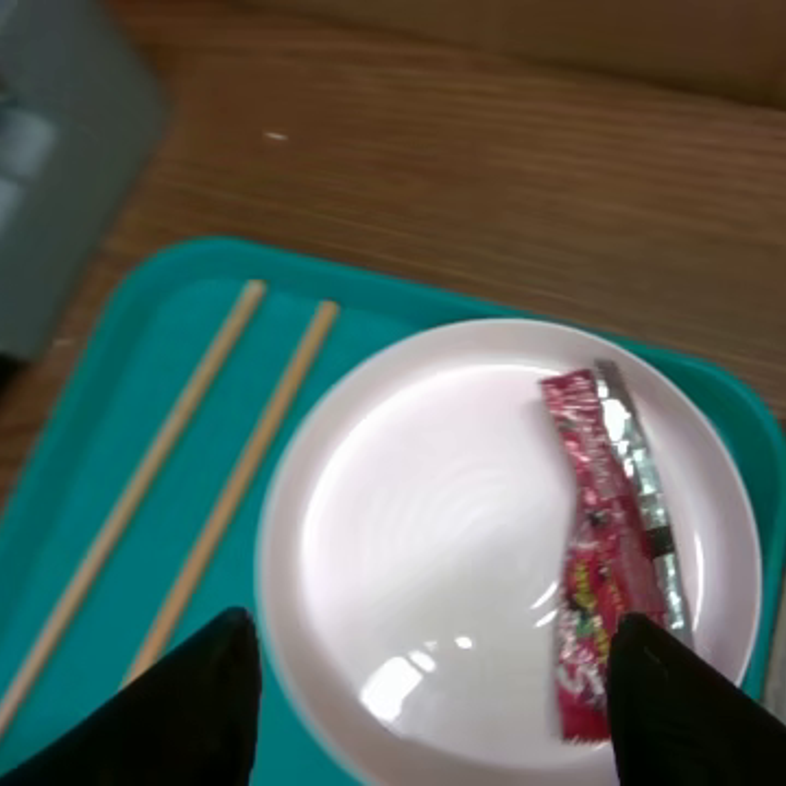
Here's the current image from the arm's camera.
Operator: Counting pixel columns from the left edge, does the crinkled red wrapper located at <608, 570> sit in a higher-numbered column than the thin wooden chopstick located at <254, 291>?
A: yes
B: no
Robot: A
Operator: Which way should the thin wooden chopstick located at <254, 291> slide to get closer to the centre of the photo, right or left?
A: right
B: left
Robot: A
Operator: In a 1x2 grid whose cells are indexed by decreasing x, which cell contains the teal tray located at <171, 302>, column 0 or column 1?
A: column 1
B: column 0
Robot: A
